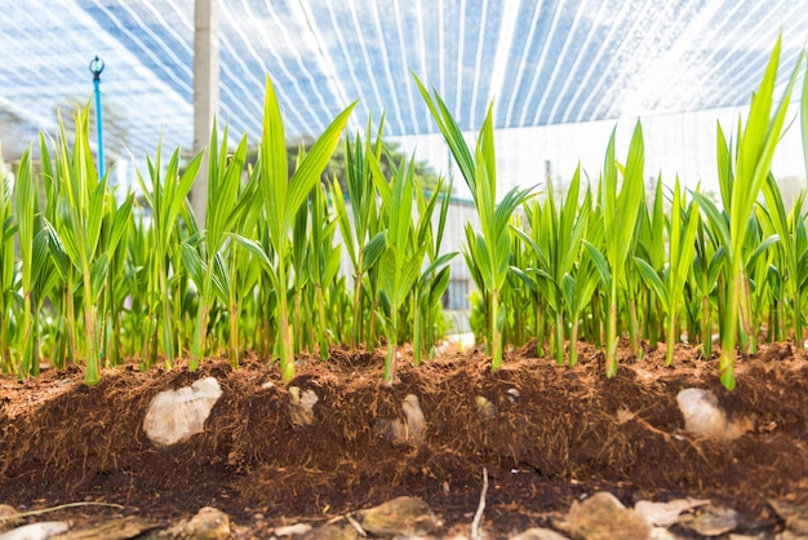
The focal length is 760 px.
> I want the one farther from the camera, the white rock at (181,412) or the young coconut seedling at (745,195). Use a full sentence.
Of the pair the white rock at (181,412) and the young coconut seedling at (745,195), the one farther out is the white rock.
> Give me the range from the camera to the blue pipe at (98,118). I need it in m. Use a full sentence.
The range from the camera to the blue pipe at (98,118) is 2.33 metres.
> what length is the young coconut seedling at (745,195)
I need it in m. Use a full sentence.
The estimate for the length of the young coconut seedling at (745,195) is 0.65 metres.
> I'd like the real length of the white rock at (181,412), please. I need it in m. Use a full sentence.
The longest measurement of the white rock at (181,412) is around 0.19 metres.
